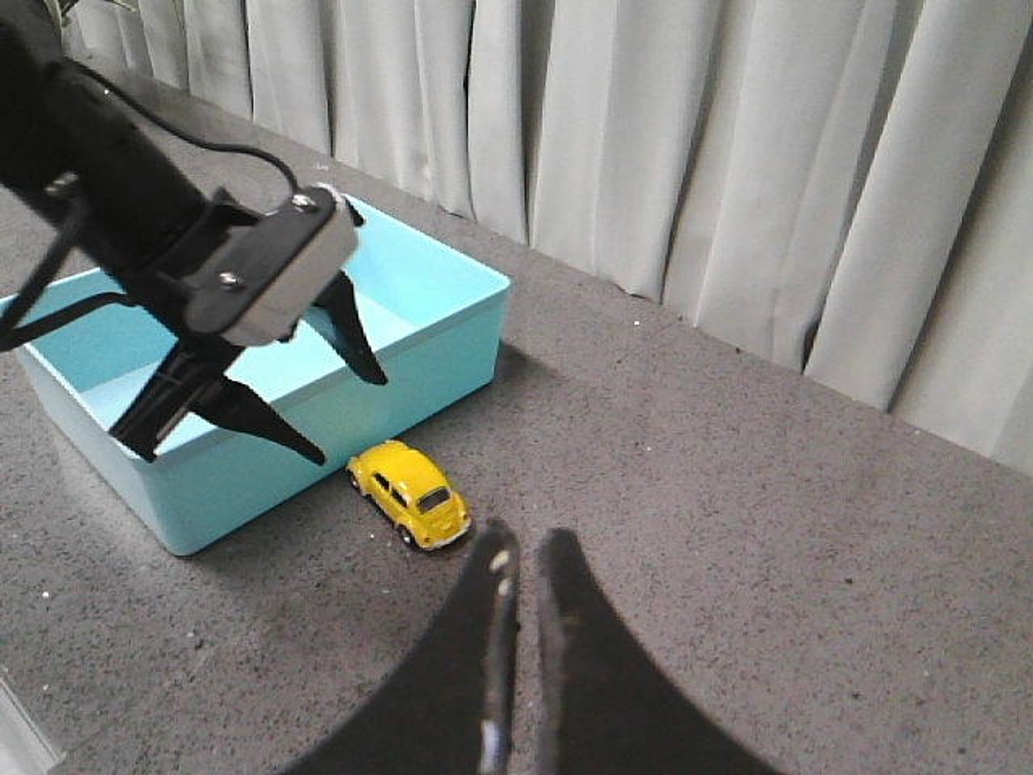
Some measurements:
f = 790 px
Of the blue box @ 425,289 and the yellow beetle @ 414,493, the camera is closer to the yellow beetle.
